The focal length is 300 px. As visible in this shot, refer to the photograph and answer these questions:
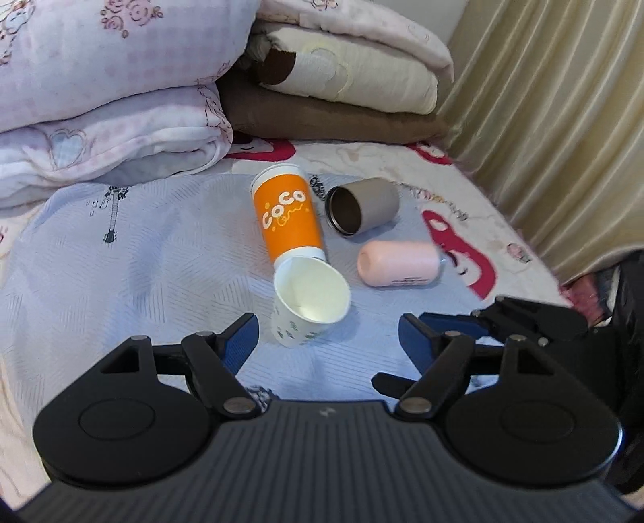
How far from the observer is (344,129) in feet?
2.141

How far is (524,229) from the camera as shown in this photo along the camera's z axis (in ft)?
2.847

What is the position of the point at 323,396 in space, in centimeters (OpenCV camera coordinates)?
(-0.1, 14.6, 27.3)

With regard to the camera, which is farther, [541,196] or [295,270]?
[541,196]

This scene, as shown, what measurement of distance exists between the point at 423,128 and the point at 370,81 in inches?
10.11

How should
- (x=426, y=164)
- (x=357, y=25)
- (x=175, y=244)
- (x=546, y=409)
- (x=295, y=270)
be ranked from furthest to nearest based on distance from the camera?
(x=426, y=164) → (x=357, y=25) → (x=175, y=244) → (x=295, y=270) → (x=546, y=409)

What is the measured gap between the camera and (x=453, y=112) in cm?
113.9

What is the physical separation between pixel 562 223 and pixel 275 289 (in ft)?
3.059

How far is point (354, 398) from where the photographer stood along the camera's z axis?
281 millimetres

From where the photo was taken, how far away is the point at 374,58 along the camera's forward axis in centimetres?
55.3

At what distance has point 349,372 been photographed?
0.299m

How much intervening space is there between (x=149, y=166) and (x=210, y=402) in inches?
17.45

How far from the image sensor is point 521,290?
0.540 metres

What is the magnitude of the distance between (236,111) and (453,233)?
0.504m

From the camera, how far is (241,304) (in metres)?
0.312

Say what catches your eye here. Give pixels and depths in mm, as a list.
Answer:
- beige curtain (555, 120): 720 mm
- pink tumbler (398, 264): 363 mm
- grey tumbler (362, 205): 395 mm
- white paper cup (307, 305): 258 mm

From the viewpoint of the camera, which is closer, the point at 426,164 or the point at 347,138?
the point at 347,138

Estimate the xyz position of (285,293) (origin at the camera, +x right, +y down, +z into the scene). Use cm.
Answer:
(-3.4, 3.8, 25.6)
